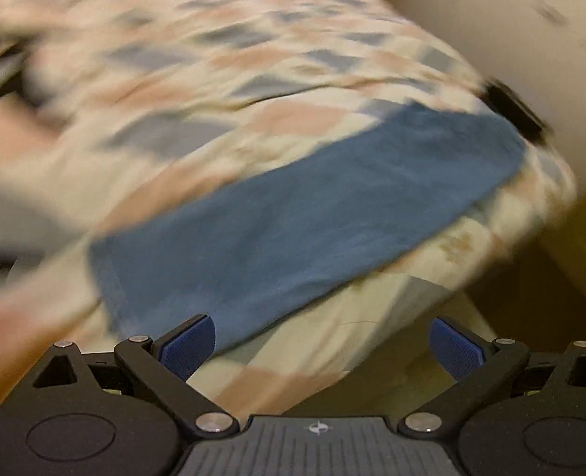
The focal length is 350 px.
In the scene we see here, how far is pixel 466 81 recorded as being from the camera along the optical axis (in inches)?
41.20

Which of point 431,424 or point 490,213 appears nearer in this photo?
point 431,424

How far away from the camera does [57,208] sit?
324 mm

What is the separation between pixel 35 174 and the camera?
32.4 centimetres

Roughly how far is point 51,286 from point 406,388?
0.959m

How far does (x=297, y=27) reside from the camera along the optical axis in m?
0.874

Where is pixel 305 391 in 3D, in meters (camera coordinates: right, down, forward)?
(0.010, 0.152, 0.327)

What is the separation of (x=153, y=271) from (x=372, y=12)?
142.0cm

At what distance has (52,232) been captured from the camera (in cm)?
31.3

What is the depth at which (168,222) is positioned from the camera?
37.1 cm

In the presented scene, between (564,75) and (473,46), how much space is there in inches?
25.21

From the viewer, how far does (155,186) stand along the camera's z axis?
38.9 cm

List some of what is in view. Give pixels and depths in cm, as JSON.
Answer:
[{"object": "jeans", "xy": [303, 212], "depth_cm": 43.8}]

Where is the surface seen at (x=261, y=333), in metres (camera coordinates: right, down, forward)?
(-0.030, 0.091, 0.327)

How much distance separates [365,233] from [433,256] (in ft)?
0.355

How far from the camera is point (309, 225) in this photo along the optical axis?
427mm

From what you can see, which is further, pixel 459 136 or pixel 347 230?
pixel 459 136
